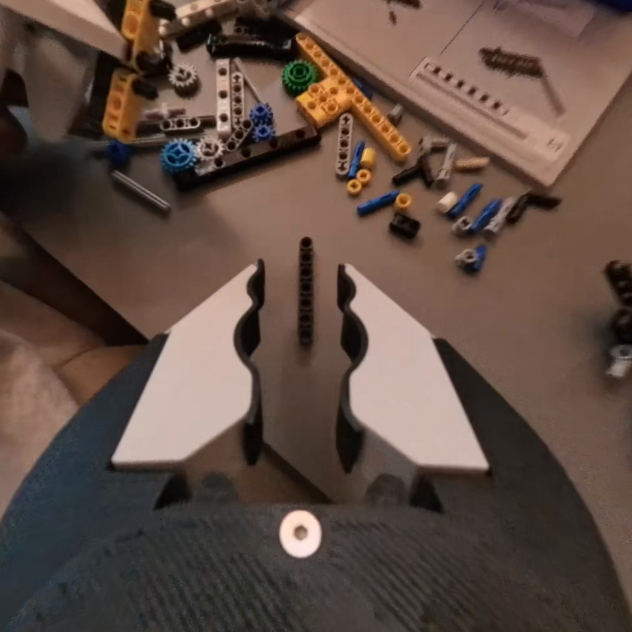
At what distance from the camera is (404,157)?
0.19m

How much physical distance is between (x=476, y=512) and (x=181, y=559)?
0.05m

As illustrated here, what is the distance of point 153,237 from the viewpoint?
186 mm

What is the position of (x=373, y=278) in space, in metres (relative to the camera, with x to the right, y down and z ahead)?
(0.030, -0.021, 0.183)

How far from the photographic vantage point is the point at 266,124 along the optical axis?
0.635 feet

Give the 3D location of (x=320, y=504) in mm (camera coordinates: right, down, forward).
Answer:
(1, 88, 169)

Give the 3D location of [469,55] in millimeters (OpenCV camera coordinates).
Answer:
(91, -157, 200)

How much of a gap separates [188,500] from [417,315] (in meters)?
0.14

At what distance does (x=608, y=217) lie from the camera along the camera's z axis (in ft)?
0.62

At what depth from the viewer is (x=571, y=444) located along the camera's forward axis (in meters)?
0.17

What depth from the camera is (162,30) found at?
20.4 centimetres

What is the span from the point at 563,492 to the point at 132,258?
19.8 cm

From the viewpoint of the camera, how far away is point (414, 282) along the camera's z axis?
0.600 ft

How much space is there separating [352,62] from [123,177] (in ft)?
0.49

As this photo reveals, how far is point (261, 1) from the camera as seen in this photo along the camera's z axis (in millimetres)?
204

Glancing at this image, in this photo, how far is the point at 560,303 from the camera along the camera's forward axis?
0.18 metres

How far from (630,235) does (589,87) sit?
3.54 inches

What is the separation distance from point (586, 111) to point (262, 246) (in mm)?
198
